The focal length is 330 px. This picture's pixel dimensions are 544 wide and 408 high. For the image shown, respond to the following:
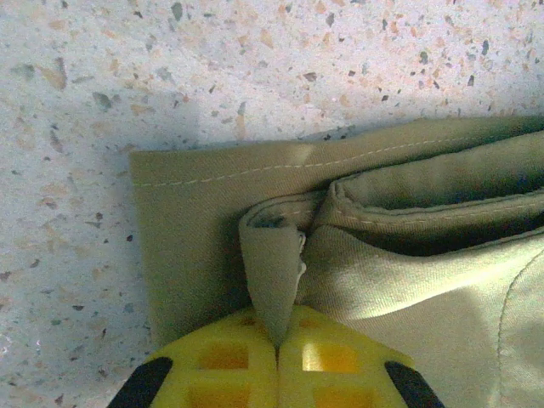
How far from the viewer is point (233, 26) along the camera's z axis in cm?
7.9

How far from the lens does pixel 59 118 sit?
69mm

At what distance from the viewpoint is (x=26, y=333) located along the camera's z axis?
0.07 meters

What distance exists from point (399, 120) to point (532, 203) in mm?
44

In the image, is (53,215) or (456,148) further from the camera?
(456,148)

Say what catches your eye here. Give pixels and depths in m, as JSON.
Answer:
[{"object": "olive skirt", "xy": [399, 255], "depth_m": 0.079}]

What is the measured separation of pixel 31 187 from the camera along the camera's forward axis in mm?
70

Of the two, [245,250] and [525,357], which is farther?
[525,357]

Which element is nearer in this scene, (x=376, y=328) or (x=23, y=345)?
(x=23, y=345)

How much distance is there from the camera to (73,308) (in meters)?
0.08

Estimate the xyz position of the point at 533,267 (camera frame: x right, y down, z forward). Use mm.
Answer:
(95, 23, 118)

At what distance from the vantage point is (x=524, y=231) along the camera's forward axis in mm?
97

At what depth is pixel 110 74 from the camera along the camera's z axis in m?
0.07

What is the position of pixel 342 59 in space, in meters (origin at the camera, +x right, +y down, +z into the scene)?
(0.019, -0.040, 0.091)

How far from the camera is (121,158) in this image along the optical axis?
7.5cm

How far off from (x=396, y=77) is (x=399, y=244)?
1.95 inches

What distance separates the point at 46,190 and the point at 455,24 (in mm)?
123

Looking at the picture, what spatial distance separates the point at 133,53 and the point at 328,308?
3.03 inches
